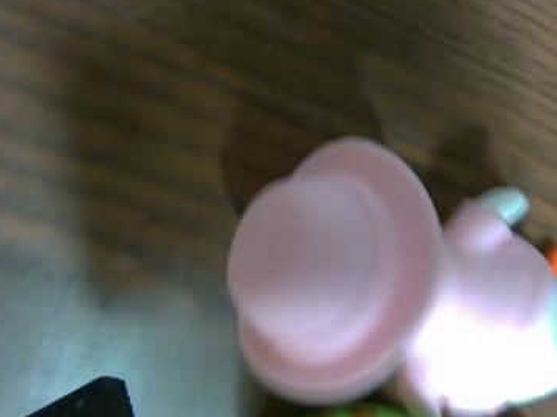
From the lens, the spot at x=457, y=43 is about 16.6 cm away.
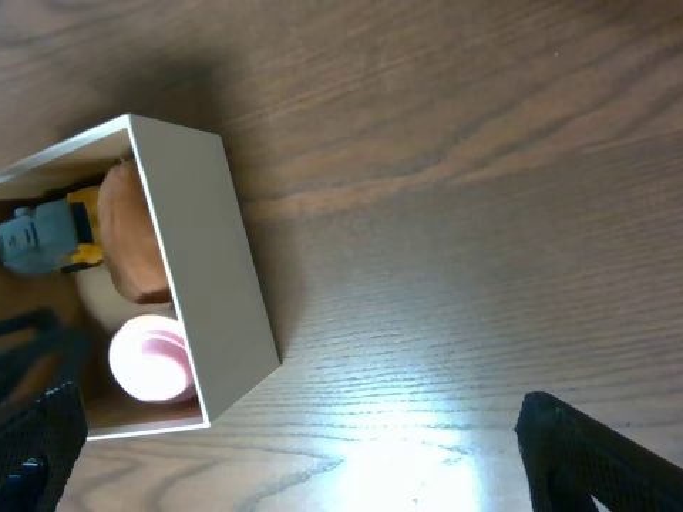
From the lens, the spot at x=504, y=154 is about 29.9 cm away.
